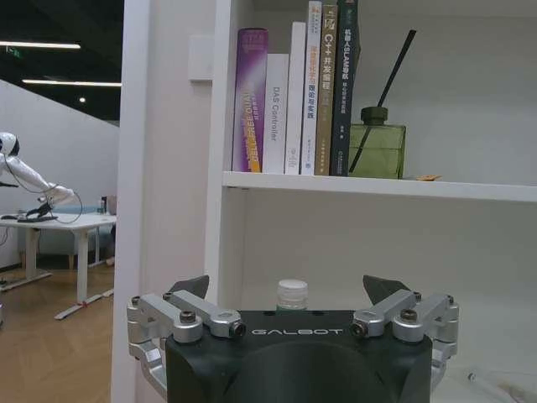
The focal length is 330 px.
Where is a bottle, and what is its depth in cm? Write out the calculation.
Pixel: (291, 290)
Edge pixels: (278, 295), (307, 295)
Size in pixels = 307 − 278 = 29 px
Real size ≈ 3.8 cm
Depth = focal length × real size / size in pixels = 330 × 3.8 / 29 = 43.2 cm
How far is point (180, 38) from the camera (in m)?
0.646
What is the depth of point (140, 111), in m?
0.644
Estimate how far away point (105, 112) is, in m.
5.443
